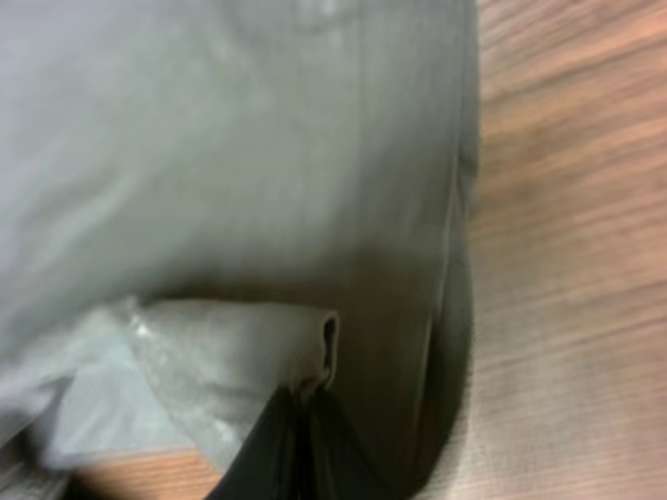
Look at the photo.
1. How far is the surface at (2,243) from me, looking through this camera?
6.8in.
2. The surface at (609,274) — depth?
5.5in.
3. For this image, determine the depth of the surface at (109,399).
7.1in.
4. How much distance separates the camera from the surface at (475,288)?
5.8in.
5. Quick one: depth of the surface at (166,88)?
5.6in.
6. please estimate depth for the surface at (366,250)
5.9in.
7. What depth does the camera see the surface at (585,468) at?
6.3in.
